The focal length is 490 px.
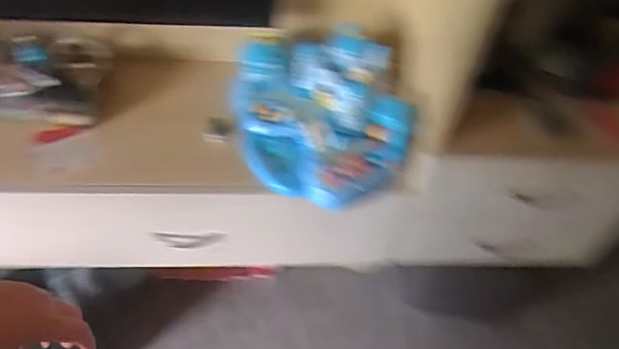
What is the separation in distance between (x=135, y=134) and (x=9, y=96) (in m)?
0.236

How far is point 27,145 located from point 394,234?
2.337ft

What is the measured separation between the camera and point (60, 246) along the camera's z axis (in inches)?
38.37

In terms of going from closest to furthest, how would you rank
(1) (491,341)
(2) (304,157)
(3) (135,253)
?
(2) (304,157) < (3) (135,253) < (1) (491,341)

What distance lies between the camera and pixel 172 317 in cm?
129.9

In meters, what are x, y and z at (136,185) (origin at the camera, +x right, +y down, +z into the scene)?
(-0.304, 0.020, 0.867)

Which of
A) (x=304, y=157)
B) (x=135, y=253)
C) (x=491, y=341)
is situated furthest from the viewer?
(x=491, y=341)

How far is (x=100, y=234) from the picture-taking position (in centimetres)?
95.3

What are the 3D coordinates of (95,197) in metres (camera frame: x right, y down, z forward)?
(-0.376, 0.040, 0.869)

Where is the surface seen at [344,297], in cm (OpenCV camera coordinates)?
(10.0, 34.9, 140.1)

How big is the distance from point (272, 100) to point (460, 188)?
1.275ft

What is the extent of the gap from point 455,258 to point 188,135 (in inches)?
24.40

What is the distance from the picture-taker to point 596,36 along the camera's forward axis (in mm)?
876

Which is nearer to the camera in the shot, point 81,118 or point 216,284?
point 81,118

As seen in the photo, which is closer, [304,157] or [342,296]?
[304,157]

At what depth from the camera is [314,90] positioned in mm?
954

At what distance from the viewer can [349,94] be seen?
88.9 centimetres

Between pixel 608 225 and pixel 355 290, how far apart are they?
0.671m

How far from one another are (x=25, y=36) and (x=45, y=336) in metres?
0.732

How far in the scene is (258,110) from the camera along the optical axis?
941mm

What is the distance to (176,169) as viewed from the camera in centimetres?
89.8

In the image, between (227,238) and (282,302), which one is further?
(282,302)

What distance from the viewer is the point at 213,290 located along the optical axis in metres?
1.361
